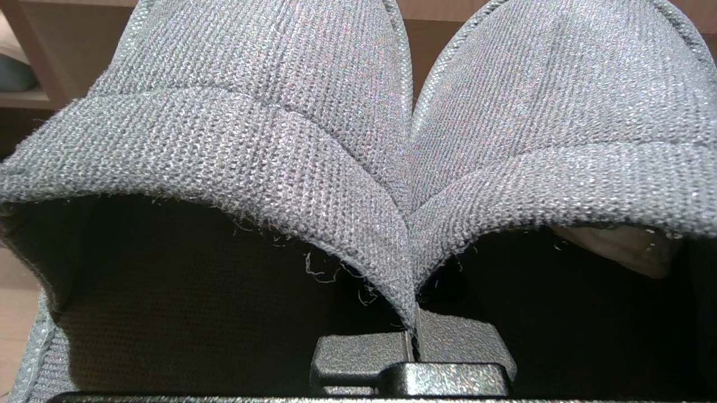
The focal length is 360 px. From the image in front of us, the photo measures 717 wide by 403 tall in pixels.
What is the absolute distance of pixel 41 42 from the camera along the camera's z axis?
62.1 cm

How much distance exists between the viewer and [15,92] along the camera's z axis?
692mm
